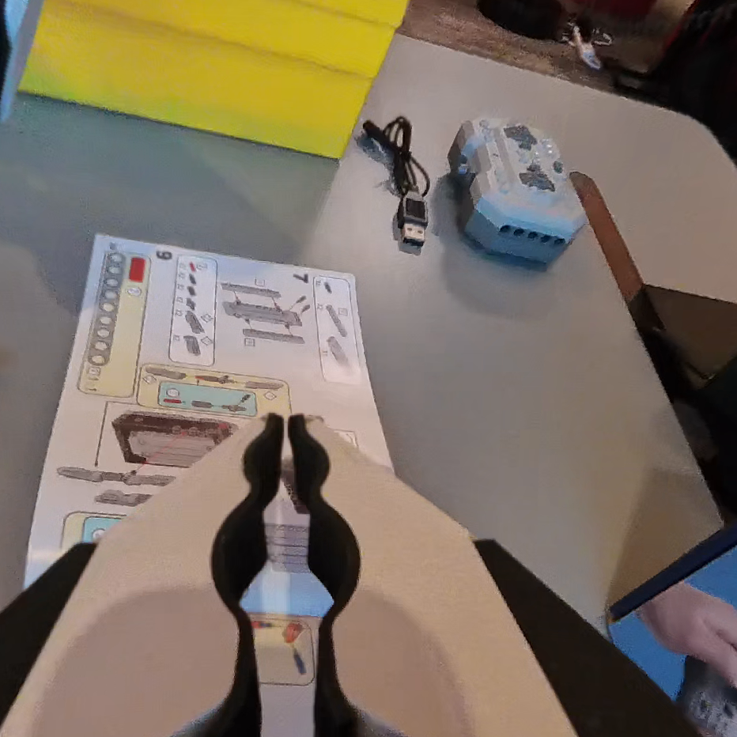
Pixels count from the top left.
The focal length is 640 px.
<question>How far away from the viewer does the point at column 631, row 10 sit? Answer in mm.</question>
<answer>3588mm</answer>
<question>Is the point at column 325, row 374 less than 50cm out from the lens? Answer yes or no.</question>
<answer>yes</answer>
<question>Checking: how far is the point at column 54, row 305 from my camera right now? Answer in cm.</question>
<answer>25.9cm</answer>
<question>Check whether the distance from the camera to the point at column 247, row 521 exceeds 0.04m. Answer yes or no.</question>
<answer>yes</answer>
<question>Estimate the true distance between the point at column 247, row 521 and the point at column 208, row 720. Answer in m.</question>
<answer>0.037m</answer>
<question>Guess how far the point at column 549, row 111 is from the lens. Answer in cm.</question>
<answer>56.5cm</answer>
